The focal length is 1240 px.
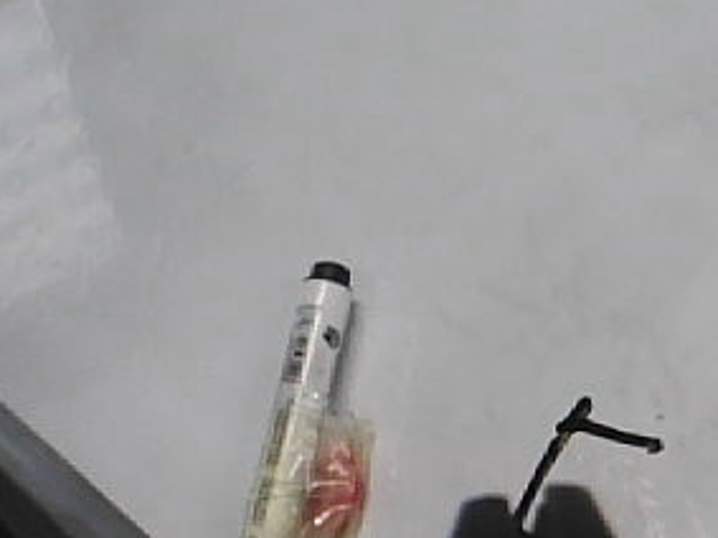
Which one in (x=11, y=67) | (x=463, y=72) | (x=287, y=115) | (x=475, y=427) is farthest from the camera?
(x=11, y=67)

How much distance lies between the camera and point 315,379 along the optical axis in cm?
39.4

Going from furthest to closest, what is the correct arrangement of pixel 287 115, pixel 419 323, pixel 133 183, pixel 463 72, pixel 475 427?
pixel 133 183, pixel 287 115, pixel 463 72, pixel 419 323, pixel 475 427

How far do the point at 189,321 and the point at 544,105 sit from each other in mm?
164

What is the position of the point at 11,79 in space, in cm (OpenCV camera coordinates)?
(-16.7, -9.3, 63.9)

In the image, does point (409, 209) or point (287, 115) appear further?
point (287, 115)

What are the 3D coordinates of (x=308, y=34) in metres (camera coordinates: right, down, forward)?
(-0.019, -0.092, 0.492)

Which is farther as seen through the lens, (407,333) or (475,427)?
(407,333)

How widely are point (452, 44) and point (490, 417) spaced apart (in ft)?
0.458

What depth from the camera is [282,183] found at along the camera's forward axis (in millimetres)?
470

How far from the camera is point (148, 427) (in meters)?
0.471

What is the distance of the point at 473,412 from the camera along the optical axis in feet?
1.221

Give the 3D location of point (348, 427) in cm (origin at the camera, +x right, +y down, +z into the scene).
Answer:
(-0.3, 4.9, 39.0)

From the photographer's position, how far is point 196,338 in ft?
1.547

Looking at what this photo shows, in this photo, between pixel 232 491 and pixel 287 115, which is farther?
pixel 287 115

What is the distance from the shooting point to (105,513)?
470mm

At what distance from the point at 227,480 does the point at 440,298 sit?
10.0 cm

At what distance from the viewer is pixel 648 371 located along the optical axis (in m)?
0.336

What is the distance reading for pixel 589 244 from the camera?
0.364 m

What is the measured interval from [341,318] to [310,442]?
4.2cm

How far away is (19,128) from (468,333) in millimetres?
314

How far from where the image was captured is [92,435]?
49.3 cm

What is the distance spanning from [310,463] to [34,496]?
6.21 inches
